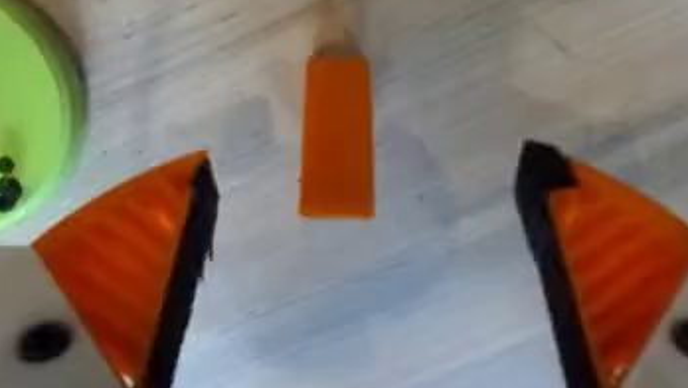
How far away does pixel column 315, row 288 sit from the point where this was shot? In inches, please. Tell me briefly.
Answer: I'd estimate 11.2 in.
How much farther from the camera is pixel column 524, row 28 than pixel column 625, row 317? In inches, please. Tell me briefly.
Answer: Something like 5.6 in.
When you look at this picture and think about how far things are from the camera, which would you say is nearer, pixel column 141, row 349 or pixel column 230, row 62? Tell me briefly.
Answer: Should be pixel column 141, row 349.
the depth at pixel column 165, row 24? In inches, please. Tell me briefly.
Answer: That's 10.6 in.
